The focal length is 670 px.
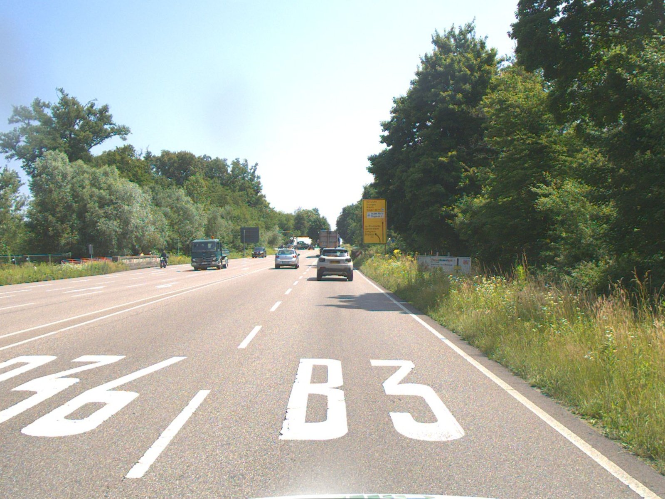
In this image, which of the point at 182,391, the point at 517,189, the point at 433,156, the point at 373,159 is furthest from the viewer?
the point at 373,159

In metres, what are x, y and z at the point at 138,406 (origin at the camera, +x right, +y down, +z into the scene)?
(-1.87, 1.44, 6.52)

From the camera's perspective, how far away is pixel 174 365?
867 centimetres

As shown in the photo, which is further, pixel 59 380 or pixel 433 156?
pixel 433 156

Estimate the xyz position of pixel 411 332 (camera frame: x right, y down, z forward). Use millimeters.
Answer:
(1468, 1456, 12399)

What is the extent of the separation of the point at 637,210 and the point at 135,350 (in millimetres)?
17701

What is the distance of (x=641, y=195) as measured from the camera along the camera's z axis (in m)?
21.8

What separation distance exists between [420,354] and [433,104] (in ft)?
145

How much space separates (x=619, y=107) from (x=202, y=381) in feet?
57.2

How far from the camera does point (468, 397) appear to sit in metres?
6.95

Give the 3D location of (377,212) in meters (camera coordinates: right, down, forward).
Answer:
(3.93, -3.08, 58.62)

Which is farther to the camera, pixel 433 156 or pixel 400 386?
pixel 433 156

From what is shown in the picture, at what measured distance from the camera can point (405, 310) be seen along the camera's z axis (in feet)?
54.8

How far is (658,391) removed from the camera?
5.97 m

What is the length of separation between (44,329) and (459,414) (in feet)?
30.3

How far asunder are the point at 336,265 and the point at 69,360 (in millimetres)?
22822

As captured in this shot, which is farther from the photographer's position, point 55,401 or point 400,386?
point 400,386

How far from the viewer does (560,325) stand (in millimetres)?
9605

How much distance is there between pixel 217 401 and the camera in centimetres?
684

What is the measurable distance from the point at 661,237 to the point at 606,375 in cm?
1733

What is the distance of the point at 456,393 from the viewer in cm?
732

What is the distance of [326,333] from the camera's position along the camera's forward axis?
12111 mm

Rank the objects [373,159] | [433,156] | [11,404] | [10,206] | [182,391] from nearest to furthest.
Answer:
[11,404], [182,391], [433,156], [373,159], [10,206]
